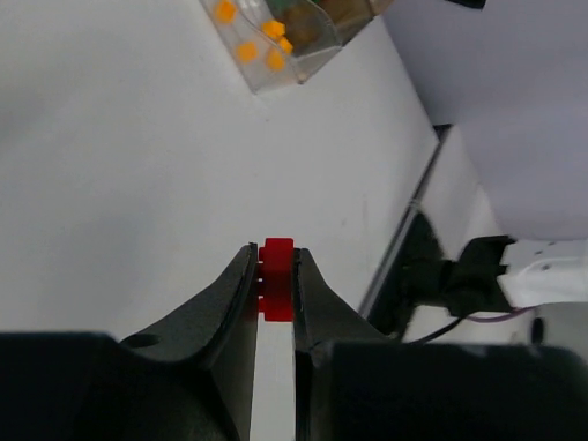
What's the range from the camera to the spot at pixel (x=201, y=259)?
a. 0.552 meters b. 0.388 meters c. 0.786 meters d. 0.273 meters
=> b
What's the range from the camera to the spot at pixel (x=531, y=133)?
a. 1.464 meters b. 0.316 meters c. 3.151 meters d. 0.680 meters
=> d
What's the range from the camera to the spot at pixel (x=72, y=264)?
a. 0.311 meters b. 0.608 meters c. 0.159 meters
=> a
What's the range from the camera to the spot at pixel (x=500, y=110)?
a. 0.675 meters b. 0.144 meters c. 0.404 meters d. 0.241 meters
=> a
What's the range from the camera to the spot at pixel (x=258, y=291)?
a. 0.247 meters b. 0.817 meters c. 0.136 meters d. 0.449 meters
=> c
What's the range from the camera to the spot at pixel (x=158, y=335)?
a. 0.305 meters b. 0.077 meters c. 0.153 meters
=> b
